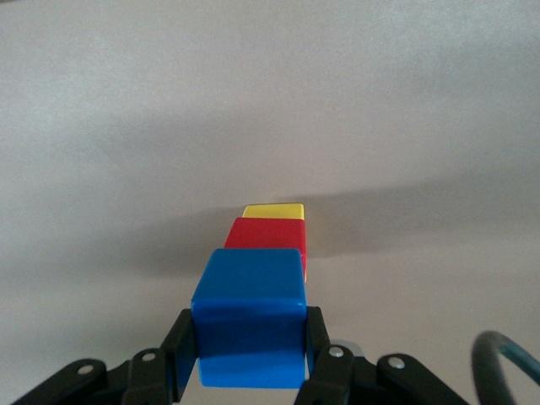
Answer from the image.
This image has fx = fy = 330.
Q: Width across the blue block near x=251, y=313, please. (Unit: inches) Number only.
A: 1.9
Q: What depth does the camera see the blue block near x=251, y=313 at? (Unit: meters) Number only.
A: 0.138
